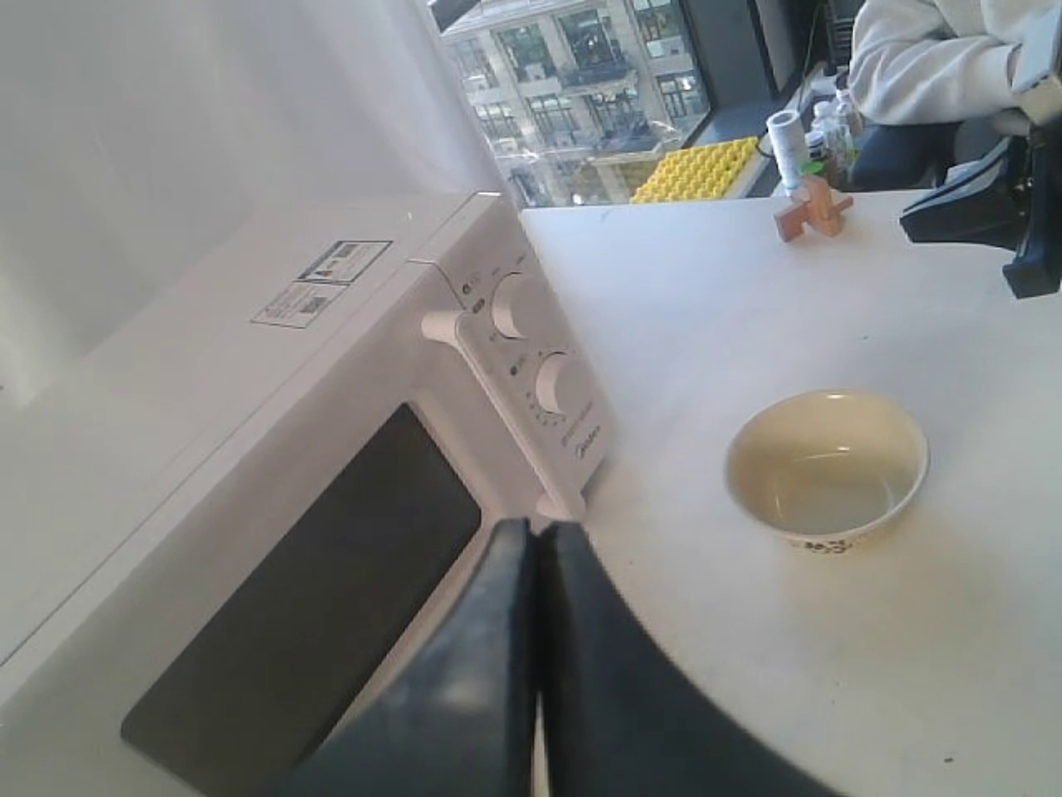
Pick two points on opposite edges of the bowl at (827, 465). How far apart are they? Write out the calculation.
Actual span ~ 11.0 cm
Edges: (780, 533), (873, 394)
Apparent span = sqrt((873 - 780)**2 + (533 - 394)**2) = 167 px
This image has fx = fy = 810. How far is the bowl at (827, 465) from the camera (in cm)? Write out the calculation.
Distance from the camera = focal length * actual span / apparent span = 810 * 11.0 / 167 = 53.4 cm
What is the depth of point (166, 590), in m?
0.402
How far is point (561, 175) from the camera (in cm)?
338.1
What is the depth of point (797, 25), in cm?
278.0
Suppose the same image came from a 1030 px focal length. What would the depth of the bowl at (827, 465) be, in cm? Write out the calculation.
Distance from the camera = focal length * actual span / apparent span = 1030 * 11.0 / 167 = 67.8 cm
